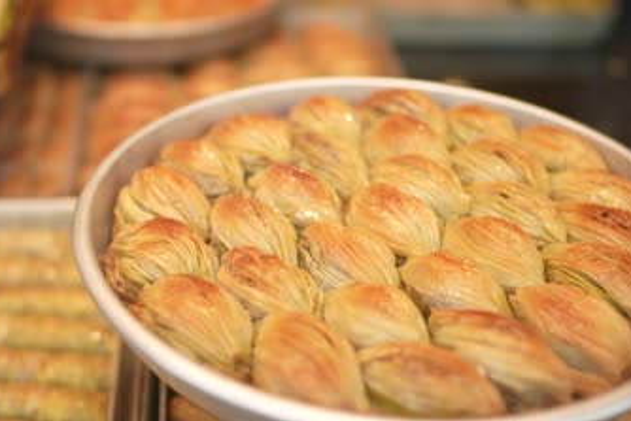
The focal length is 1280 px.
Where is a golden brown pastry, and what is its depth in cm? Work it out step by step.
Location: (511, 357)
Endpoints: (431, 314), (596, 393)
Apparent size = sqrt((596 - 431)**2 + (393 - 314)**2) = 183 px
Real size ~ 7.5 cm
Depth = focal length * real size / apparent size = 1280 * 7.5 / 183 = 52.5 cm
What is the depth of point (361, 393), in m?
0.525
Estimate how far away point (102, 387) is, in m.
0.688
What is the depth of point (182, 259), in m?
0.569
